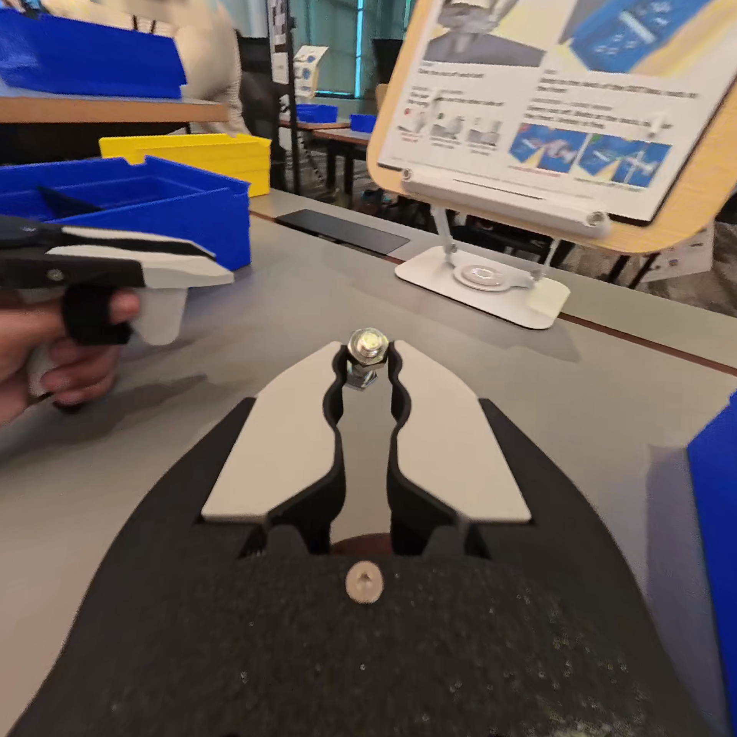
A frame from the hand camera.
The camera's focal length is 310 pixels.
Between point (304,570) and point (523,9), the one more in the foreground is point (304,570).
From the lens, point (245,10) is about 167.9 inches away.
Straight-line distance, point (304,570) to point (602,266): 130.2 inches.
